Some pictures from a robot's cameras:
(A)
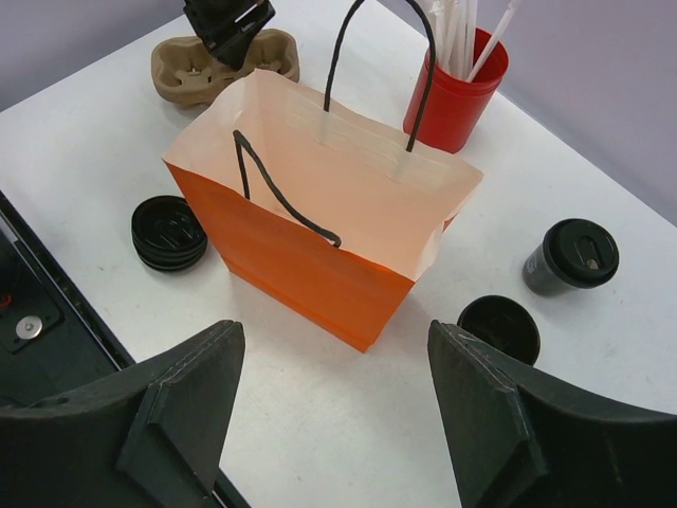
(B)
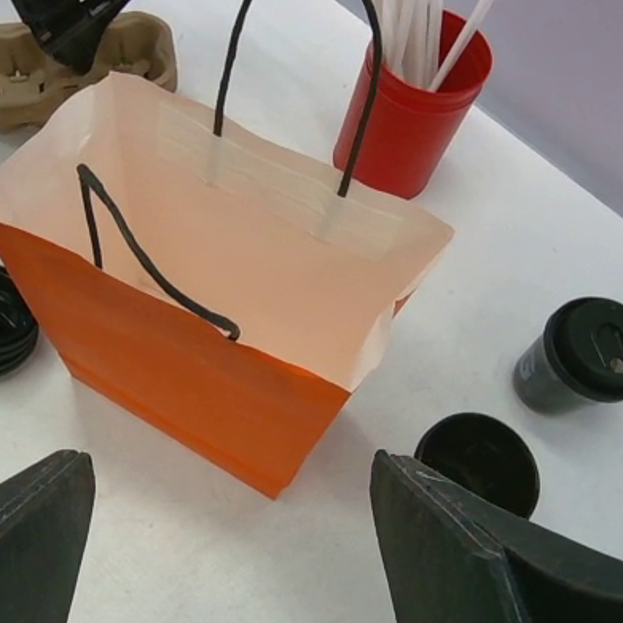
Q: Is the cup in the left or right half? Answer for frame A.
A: right
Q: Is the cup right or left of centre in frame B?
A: right
